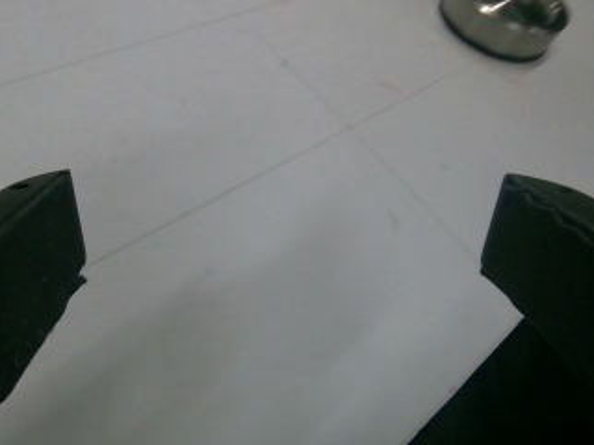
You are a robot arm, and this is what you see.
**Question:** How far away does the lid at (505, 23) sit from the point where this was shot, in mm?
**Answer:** About 243 millimetres.

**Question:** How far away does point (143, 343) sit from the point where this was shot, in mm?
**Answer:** About 123 millimetres.

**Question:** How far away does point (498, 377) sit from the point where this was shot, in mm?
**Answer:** About 151 millimetres.

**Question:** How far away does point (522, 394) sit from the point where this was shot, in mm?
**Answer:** About 150 millimetres.

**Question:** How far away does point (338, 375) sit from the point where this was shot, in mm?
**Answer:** About 135 millimetres.

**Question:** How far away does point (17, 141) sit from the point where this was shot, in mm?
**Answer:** About 145 millimetres.

